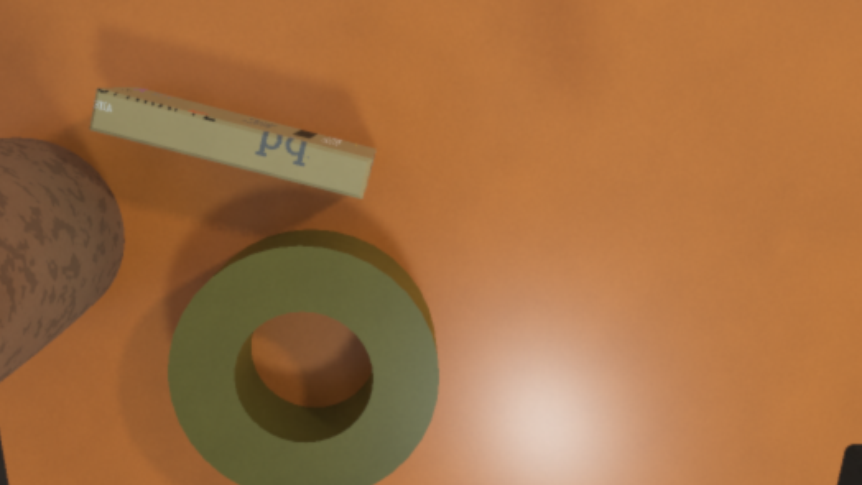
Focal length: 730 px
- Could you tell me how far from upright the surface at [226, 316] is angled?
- approx. 90 deg
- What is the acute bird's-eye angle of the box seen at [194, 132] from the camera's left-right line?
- approx. 15 deg
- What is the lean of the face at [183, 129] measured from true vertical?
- approx. 90 deg
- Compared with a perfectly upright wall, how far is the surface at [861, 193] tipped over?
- approx. 90 deg
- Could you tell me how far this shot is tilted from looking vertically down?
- approx. 13 deg
